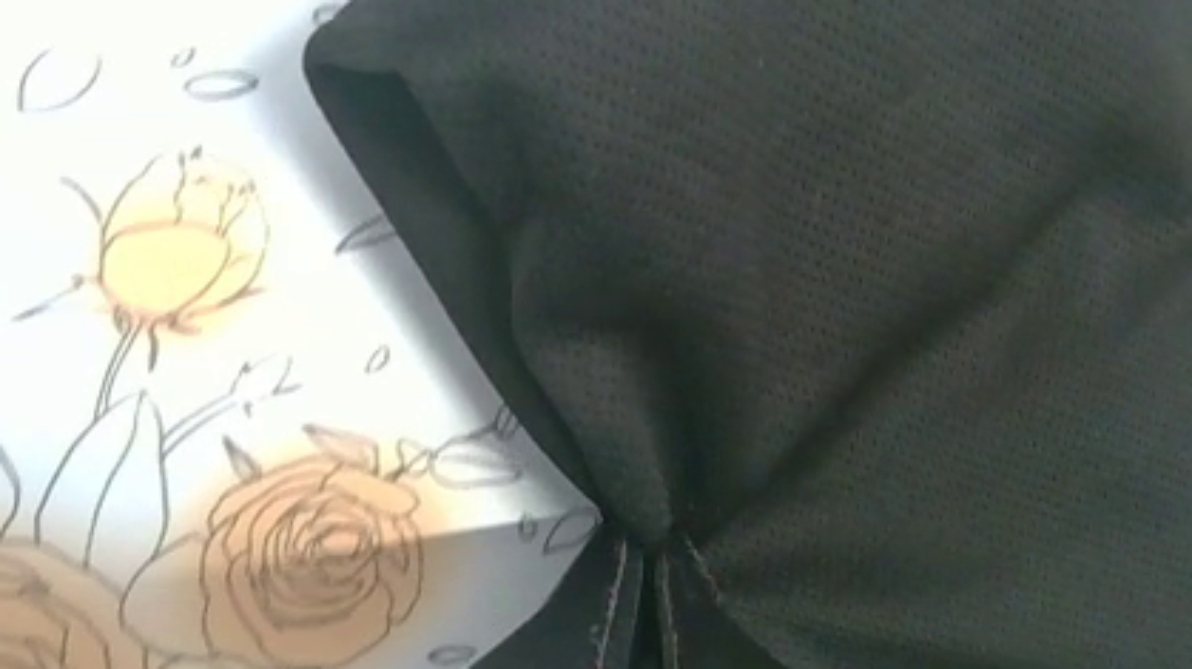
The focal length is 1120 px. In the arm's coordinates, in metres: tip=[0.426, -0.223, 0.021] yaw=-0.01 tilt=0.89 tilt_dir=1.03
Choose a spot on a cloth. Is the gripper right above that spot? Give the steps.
Cloth: at (988, 209)
Where the gripper would land: (625, 545)
Offset right in the picture ≈ 0.047 m
Offset up in the picture ≈ 0.045 m
Picture right, in the arm's axes = (cos(yaw), sin(yaw)) = (cos(-0.01), sin(-0.01)) = (1.000, -0.010)
Picture up, in the arm's axes = (-sin(yaw), cos(yaw)) = (0.010, 1.000)
Move = offset right × picture right + offset up × picture up = 0.047 × (1.000, -0.010) + 0.045 × (0.010, 1.000) = (0.047, 0.045) m
Goal = tip + move = (0.426, -0.223) + (0.047, 0.045) = (0.473, -0.178) m
Distance to move = √(0.047² + 0.045²) = 0.065 m
Lined up (within 0.02 m)? 0.065 ≥ 0.02, so no
